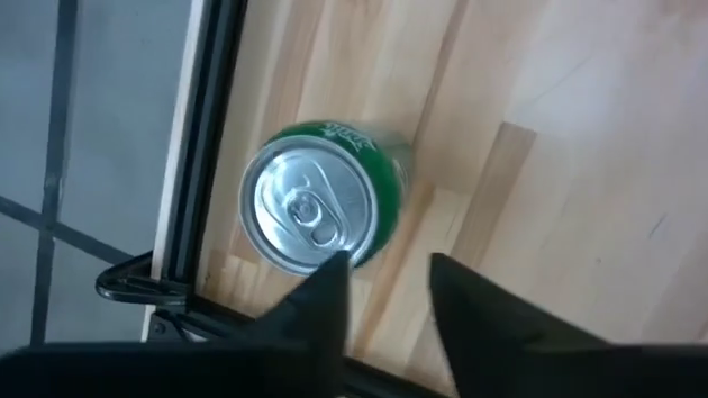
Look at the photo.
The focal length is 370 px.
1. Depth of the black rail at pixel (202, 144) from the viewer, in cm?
25.8 cm
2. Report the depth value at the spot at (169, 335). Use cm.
28.6 cm
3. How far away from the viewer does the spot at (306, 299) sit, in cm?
7.2 cm
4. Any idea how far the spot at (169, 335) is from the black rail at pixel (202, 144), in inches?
6.1 in
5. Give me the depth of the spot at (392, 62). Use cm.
23.2 cm
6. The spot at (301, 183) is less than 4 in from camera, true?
No
